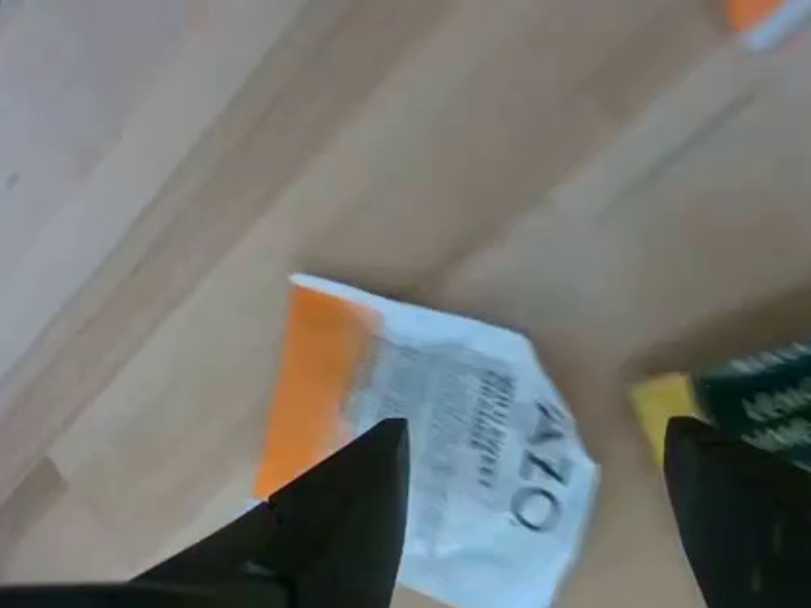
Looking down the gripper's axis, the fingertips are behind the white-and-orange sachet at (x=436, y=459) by 2.8 centimeters.
